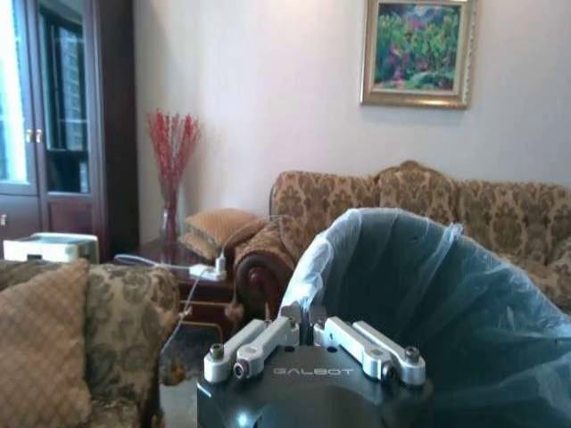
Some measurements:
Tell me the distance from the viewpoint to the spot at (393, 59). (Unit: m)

2.20

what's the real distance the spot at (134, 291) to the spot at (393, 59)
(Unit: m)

2.11

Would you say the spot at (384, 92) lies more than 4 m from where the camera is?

no

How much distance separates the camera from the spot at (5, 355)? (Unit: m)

0.77

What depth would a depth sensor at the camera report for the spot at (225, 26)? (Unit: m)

2.27

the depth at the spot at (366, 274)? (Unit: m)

0.28

